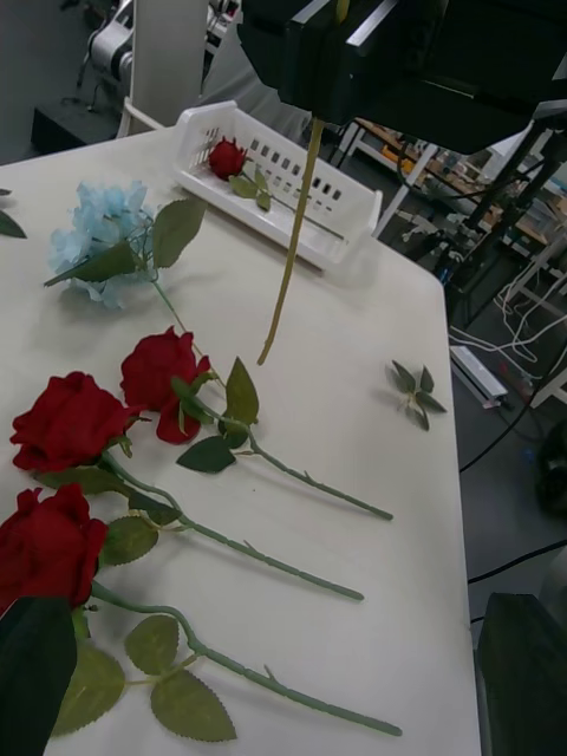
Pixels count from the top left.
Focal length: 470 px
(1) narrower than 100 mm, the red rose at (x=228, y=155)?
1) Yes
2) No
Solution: 1
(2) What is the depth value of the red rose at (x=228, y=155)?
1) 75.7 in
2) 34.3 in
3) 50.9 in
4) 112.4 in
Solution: 2
